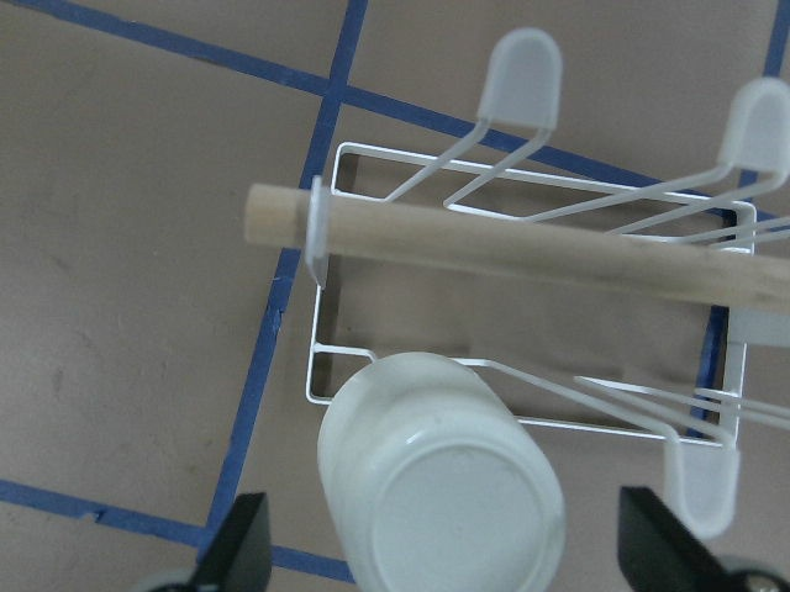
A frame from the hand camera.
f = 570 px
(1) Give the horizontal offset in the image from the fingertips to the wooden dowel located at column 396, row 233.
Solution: That's 0.5in to the left.
